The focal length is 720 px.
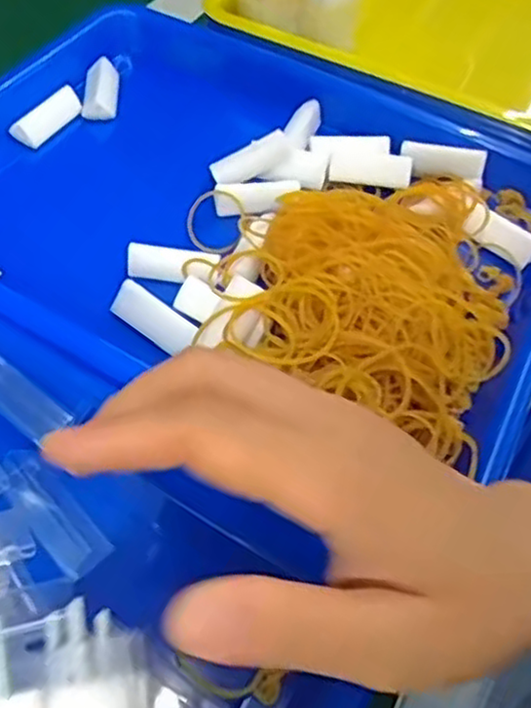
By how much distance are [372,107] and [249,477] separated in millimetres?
304

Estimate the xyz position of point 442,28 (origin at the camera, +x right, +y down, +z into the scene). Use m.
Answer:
(0.159, -0.293, 0.632)

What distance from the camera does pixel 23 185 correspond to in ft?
1.306

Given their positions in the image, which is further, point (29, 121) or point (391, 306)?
point (29, 121)

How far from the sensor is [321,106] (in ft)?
1.410

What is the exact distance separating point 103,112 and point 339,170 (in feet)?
0.484

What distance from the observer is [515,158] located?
409 mm

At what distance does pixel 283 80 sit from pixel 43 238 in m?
0.175

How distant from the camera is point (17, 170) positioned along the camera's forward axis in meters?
0.398

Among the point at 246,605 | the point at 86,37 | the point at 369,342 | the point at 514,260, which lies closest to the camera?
the point at 246,605

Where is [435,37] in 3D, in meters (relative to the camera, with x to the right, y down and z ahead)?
(0.155, -0.290, 0.643)

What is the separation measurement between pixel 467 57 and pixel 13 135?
0.439m

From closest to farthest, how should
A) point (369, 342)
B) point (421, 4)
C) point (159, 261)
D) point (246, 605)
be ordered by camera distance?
point (246, 605), point (369, 342), point (159, 261), point (421, 4)

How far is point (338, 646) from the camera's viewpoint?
18.3 cm

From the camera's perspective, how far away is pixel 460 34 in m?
0.629

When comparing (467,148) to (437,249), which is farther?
(467,148)

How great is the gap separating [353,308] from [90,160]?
0.203 metres

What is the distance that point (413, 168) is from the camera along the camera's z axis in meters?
0.406

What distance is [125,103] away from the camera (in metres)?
0.431

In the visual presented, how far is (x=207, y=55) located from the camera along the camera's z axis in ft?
1.461

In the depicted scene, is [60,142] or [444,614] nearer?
[444,614]

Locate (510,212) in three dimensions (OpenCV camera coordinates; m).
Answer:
(0.137, -0.080, 0.408)

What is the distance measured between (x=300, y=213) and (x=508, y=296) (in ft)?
0.384
